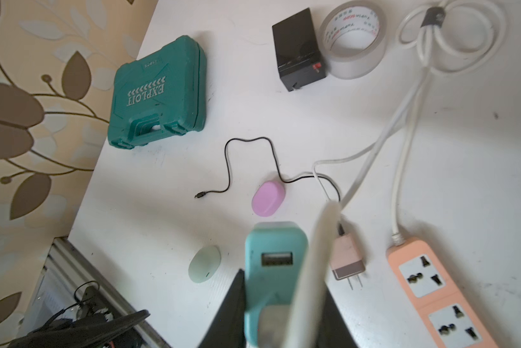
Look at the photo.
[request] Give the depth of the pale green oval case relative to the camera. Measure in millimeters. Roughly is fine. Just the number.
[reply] 381
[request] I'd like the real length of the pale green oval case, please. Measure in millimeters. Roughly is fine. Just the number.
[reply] 75
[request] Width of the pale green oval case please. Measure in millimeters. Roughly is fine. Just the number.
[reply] 49
